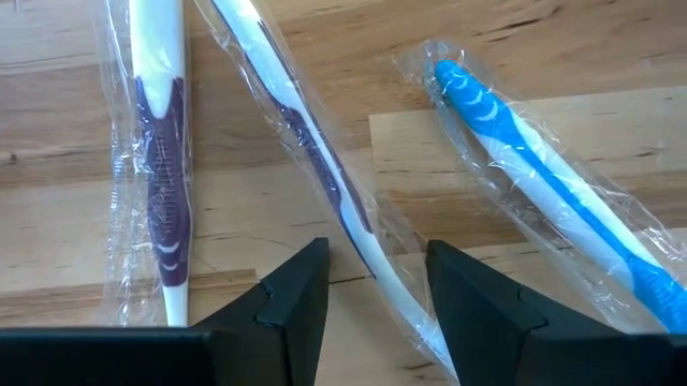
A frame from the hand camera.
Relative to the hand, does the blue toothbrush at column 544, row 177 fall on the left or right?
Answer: right
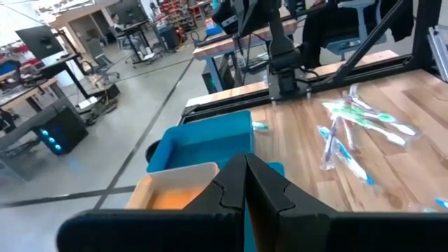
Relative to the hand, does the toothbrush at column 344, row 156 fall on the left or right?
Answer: right
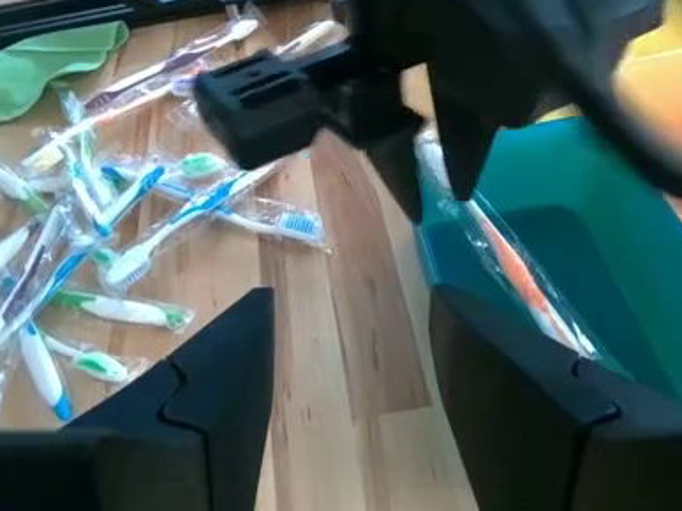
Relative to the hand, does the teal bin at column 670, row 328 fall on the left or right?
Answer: right
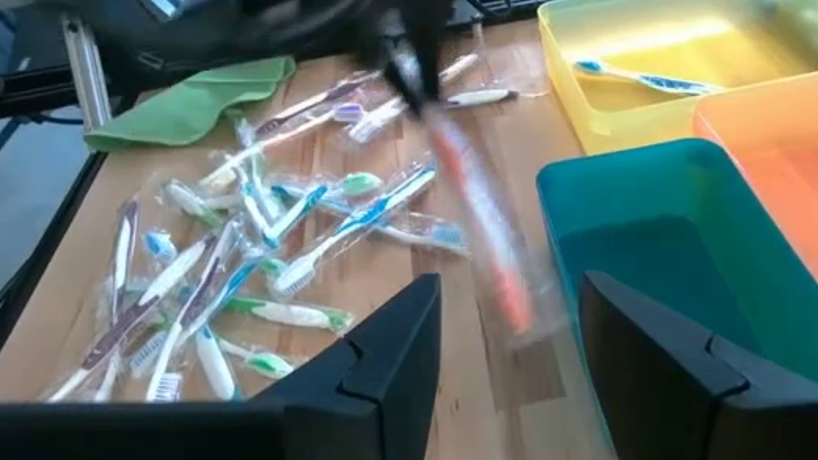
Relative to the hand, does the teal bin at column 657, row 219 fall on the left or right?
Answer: right
